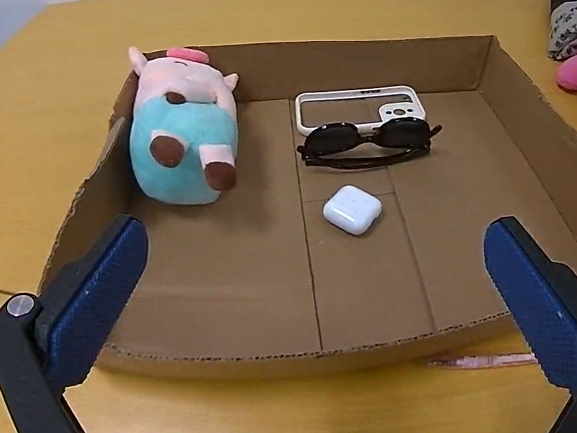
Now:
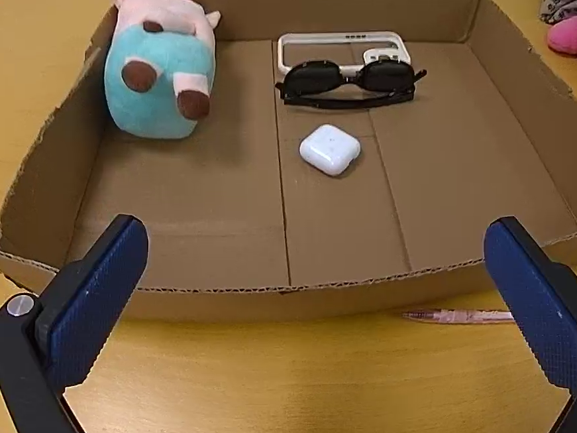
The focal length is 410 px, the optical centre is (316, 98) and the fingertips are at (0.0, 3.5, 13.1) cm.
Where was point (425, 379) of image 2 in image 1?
[450, 420]
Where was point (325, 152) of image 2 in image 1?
[348, 213]
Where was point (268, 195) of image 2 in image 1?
[295, 257]
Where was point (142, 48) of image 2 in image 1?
[167, 121]
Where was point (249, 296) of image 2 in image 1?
[286, 360]
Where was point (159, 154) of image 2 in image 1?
[186, 218]
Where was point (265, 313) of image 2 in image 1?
[298, 370]
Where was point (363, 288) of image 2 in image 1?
[392, 348]
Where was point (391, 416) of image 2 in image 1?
out of view
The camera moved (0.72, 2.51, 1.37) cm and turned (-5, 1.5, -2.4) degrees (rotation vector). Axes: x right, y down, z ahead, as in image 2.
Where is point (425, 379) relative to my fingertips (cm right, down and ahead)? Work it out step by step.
In image 1: (450, 420)
Lens distortion: too large to triangulate
Depth ≈ 21.0 cm
Right of the camera ≈ 6.9 cm
Down from the camera ≈ 17.9 cm
Offset = (right, down, depth) - fingertips = (6.9, 17.9, 21.0) - (0.0, 3.5, 13.1) = (6.9, 14.4, 7.9) cm
Between the fingers? no
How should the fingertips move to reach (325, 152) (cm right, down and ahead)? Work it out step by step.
In image 1: (348, 213)
Lens distortion: too large to triangulate
Depth ≈ 33.5 cm
Right of the camera = (x - centre x) · depth / focal length = (325 - 316) · 33.5 / 410 = 0.7 cm
Down from the camera = (y - centre y) · depth / focal length = (152 - 98) · 33.5 / 410 = 4.4 cm
Offset = (right, down, depth) - fingertips = (0.7, 4.4, 33.5) - (0.0, 3.5, 13.1) = (0.7, 0.9, 20.4) cm
Between the fingers? no
